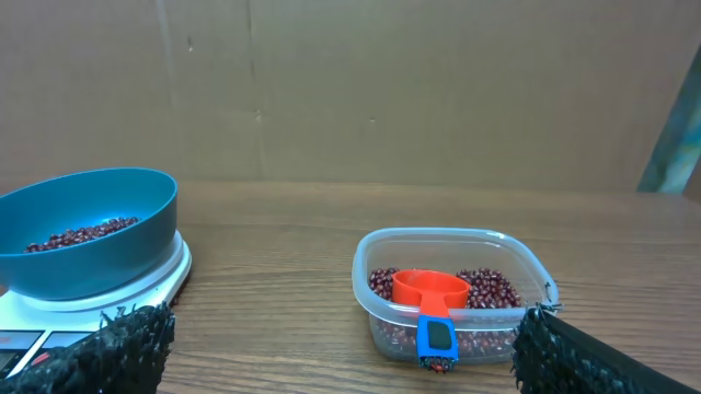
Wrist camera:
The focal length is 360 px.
Figure out the distance from the fingertips to the bowl located at (73,201). I need it in centimeters.
42.3 centimetres

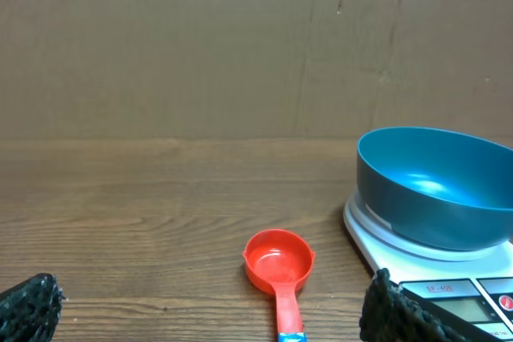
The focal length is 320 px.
Figure out the distance from the fingertips to the scoop located at (278,253). I need it in centimeters.
24.6 centimetres

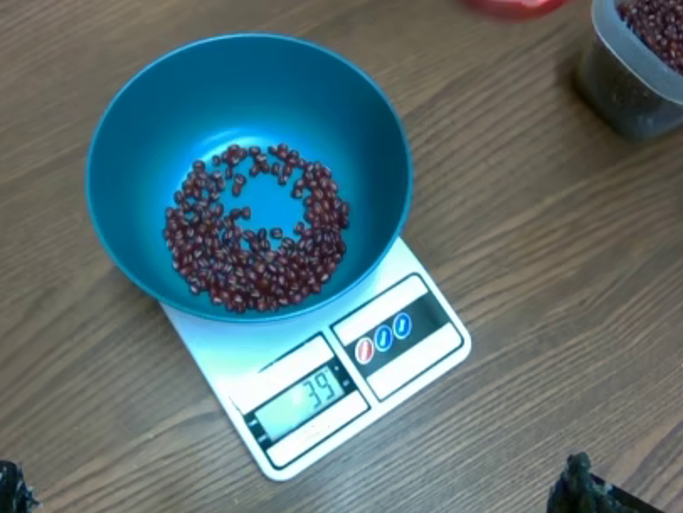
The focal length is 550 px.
Figure out the distance from the fingertips to the blue bowl located at (249,89). I need it in centimeters.
28.7 centimetres

